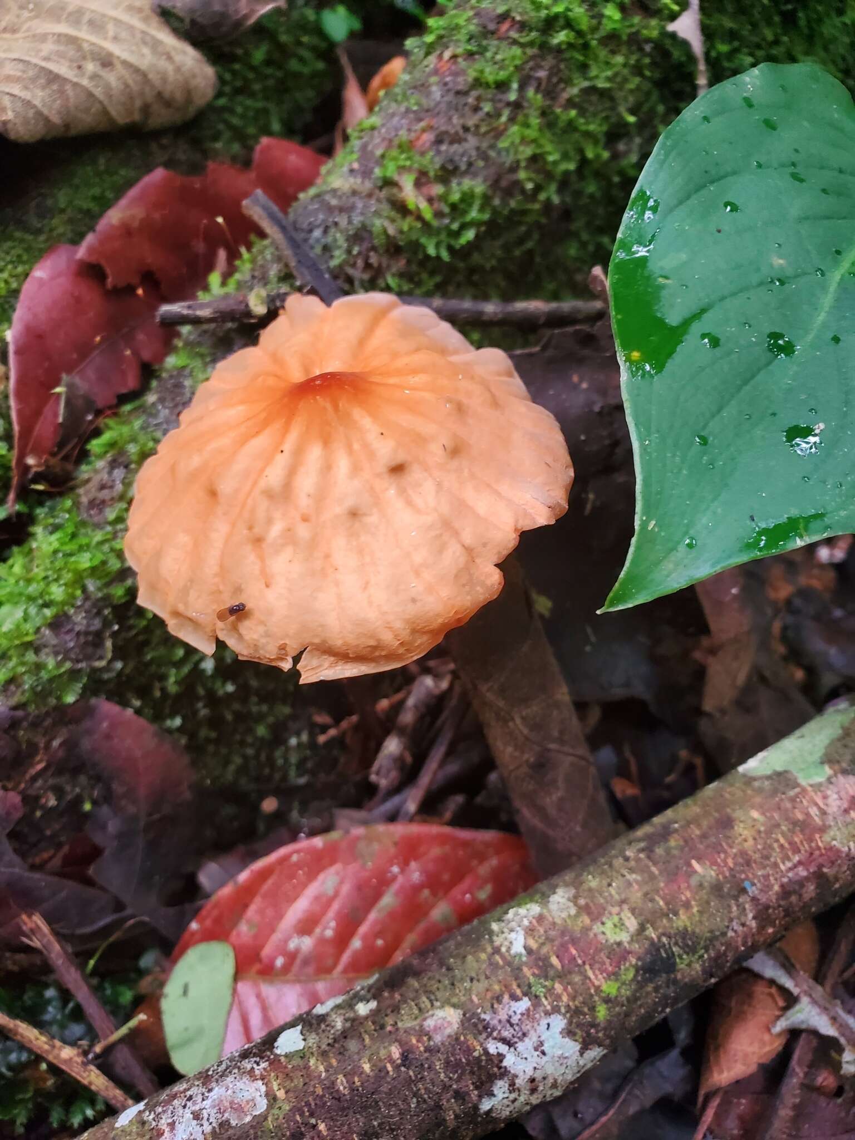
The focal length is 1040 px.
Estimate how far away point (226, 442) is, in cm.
13.9
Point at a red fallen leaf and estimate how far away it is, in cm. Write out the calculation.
Pixel: (117, 316)
Opposite edges: (8, 504), (271, 138)
Size in pixels = sqrt((271 - 8)^2 + (504 - 138)^2) = 451 px
Physical size ≈ 7.7 cm
Distance = focal length * physical size / size in pixels = 1040 * 7.7 / 451 = 17.8 cm
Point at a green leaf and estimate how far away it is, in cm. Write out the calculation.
Pixel: (197, 1006)
Opposite edges: (185, 1074), (211, 942)
Size in pixels = sqrt((211 - 185)^2 + (1074 - 942)^2) = 135 px
Physical size ≈ 1.9 cm
Distance = focal length * physical size / size in pixels = 1040 * 1.9 / 135 = 14.6 cm
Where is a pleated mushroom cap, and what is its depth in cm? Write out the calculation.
Pixel: (343, 491)
Opposite edges: (138, 598), (528, 396)
Size in pixels = sqrt((528 - 138)^2 + (598 - 396)^2) = 439 px
Physical size ≈ 5.6 cm
Distance = focal length * physical size / size in pixels = 1040 * 5.6 / 439 = 13.3 cm
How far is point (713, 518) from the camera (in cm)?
11.0
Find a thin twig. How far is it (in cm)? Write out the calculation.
Pixel: (438, 305)
Opposite edges: (161, 309), (605, 309)
Size in pixels = 605 - 161 = 444 px
Physical size ≈ 7.2 cm
Distance = focal length * physical size / size in pixels = 1040 * 7.2 / 444 = 16.9 cm
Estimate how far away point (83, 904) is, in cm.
15.5
